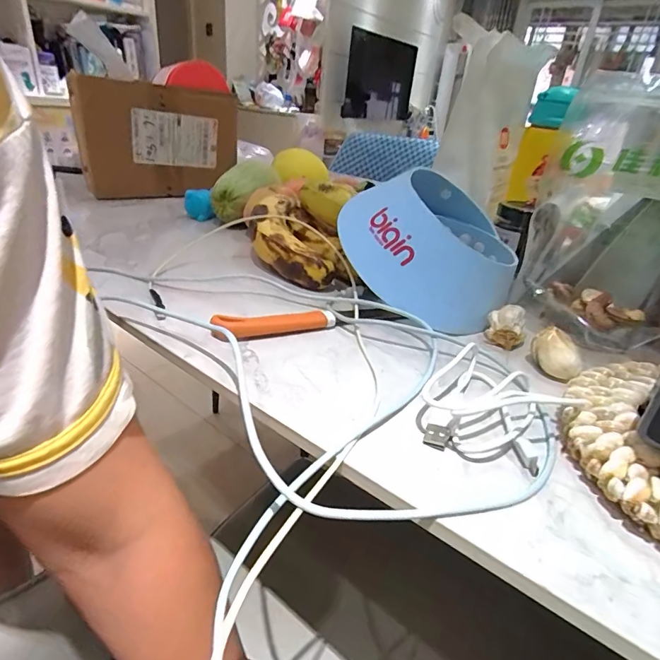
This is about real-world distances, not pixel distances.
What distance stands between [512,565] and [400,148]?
48.41 inches

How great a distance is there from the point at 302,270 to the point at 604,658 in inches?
17.11

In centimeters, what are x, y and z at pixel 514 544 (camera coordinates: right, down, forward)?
(8.1, 9.4, 18.6)

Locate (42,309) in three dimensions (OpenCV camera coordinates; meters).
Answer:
(-0.110, -0.008, 0.161)

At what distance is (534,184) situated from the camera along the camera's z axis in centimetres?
58.2

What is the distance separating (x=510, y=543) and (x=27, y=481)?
0.206 meters

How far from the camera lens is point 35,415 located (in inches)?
6.43

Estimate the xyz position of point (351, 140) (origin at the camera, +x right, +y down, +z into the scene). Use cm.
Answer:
(6.8, -59.9, 133.7)

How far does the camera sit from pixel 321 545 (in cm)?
48.2

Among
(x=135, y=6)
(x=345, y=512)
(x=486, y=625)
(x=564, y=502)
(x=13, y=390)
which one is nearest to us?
(x=13, y=390)

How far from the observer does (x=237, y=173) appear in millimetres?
566

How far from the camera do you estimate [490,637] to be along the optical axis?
15.96 inches

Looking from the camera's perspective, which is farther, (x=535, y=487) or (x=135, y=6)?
(x=135, y=6)

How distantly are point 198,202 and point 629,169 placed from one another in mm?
491

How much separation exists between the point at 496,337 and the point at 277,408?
0.191 metres

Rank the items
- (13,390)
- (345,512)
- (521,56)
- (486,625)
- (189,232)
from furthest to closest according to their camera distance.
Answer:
(189,232)
(521,56)
(486,625)
(345,512)
(13,390)

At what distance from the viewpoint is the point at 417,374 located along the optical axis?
0.299m

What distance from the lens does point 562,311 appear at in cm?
36.0

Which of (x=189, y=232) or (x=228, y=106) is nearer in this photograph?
(x=189, y=232)

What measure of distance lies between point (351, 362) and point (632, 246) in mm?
235

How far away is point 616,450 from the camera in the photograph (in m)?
0.216

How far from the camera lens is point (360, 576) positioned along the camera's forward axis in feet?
1.514
